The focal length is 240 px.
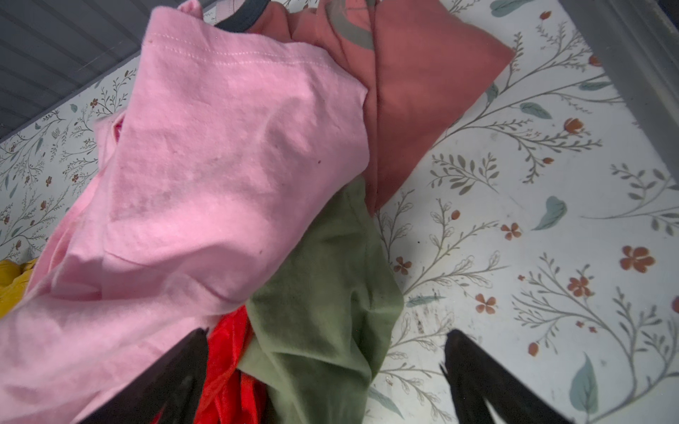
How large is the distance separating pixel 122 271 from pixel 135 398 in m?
0.09

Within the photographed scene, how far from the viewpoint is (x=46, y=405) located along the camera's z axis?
0.10m

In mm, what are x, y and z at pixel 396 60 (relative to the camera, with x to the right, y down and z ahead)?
(58, -114, 198)

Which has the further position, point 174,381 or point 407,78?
point 407,78

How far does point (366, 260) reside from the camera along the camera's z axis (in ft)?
0.52

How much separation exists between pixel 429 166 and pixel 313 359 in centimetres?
16.7

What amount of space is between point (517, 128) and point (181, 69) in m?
0.25

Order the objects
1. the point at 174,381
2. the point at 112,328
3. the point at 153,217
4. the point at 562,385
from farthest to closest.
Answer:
the point at 562,385
the point at 153,217
the point at 112,328
the point at 174,381

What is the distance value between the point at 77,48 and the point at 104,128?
331mm

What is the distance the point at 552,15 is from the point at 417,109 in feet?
0.44

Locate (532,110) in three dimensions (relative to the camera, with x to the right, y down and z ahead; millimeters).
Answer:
(165, -72, 191)

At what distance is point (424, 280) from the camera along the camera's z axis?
0.631 ft

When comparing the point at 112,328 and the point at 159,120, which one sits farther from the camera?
the point at 159,120

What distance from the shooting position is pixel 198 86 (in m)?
0.15

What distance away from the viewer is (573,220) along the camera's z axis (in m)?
0.17

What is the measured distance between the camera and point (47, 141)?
43.4 centimetres

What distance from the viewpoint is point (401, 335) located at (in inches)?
7.46

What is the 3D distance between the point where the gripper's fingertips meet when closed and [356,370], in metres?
0.07

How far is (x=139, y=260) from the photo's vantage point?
0.12 metres

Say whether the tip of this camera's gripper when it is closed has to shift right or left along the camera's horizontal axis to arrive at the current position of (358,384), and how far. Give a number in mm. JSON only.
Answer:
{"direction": "right", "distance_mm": 20}

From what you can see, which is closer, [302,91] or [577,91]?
[302,91]

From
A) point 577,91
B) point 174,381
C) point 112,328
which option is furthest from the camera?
point 577,91

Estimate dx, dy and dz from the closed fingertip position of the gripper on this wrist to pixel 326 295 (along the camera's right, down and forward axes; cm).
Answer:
(0.1, -0.1, 4.7)

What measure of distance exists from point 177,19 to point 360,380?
0.23m

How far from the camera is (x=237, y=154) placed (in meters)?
0.14

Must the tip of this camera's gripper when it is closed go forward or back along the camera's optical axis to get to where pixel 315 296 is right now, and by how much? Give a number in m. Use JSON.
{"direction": "forward", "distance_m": 0.047}

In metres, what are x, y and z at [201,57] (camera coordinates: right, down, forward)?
(-0.077, -0.087, 0.148)
